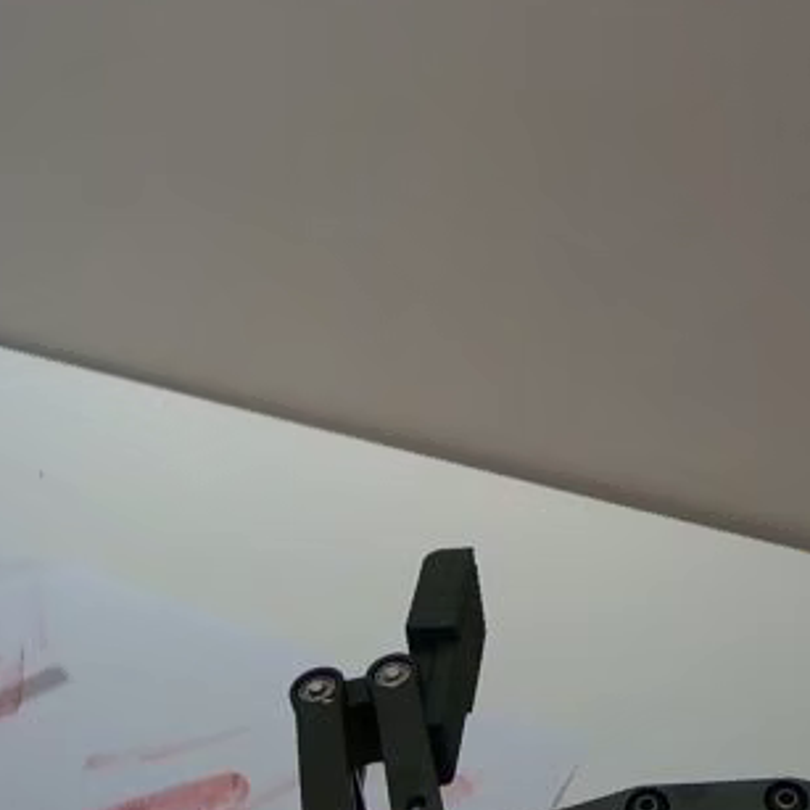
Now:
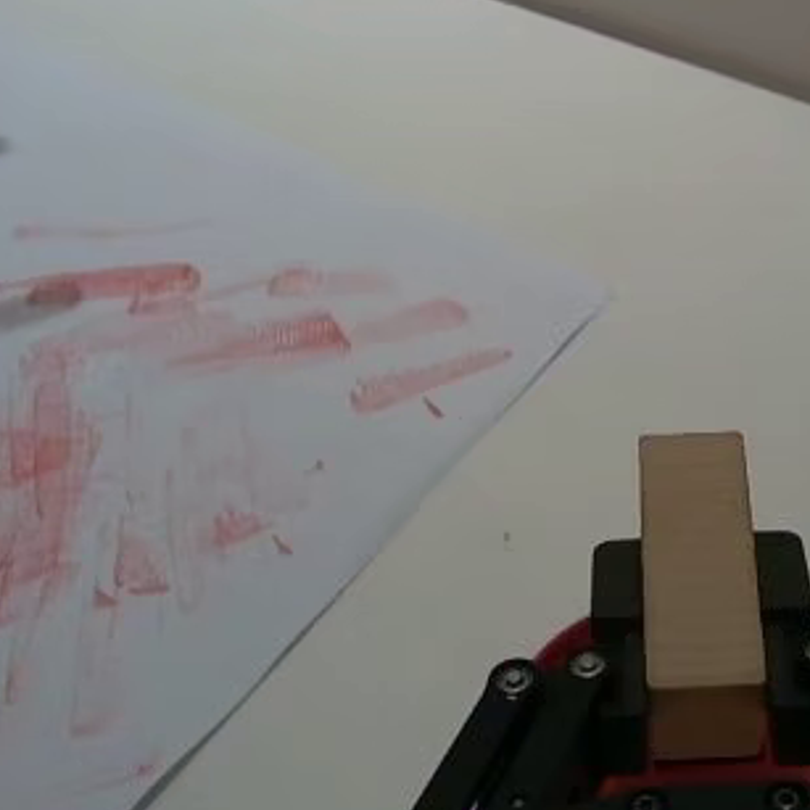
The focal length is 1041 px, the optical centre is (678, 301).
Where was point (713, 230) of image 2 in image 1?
[661, 674]
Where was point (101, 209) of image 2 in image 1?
[156, 729]
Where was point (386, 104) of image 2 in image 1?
[380, 588]
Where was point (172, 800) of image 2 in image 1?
out of view
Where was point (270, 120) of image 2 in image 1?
[286, 618]
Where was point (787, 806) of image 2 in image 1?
on the gripper
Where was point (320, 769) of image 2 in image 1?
out of view
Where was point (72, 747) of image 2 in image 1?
out of view
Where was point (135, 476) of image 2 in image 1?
out of view
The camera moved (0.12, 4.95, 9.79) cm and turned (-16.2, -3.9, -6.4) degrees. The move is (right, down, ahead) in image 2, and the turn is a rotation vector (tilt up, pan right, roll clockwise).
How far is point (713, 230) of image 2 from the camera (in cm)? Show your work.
Match in image 1: (661, 674)
Lens distortion: small
With the camera's turn undone = (661, 674) rotated by (16.2, 3.9, 6.4) degrees = (708, 365)
Shift in y = 365 − 230 = 135 px
Pixels from centre = 365 − 301 = 64 px
Depth = (focal length × move down − pixels from centre × move ahead) / shift = (1041 × 4.95 − 64 × 9.79) / 135 = (5152.95 − 626.56) / 135 = 4526.39 / 135 = 33.5 cm
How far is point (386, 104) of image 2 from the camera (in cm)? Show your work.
Match in image 1: (380, 588)
Lens distortion: small
With the camera's turn undone = (380, 588) rotated by (16.2, 3.9, 6.4) degrees = (451, 256)
Shift in y = 256 − 104 = 152 px
Pixels from centre = 256 − 301 = -45 px
Depth = (focal length × move down − pixels from centre × move ahead) / shift = (1041 × 4.95 − (-45) × 9.79) / 152 = (5152.95 − (-440.55)) / 152 = 5593.5 / 152 = 36.8 cm
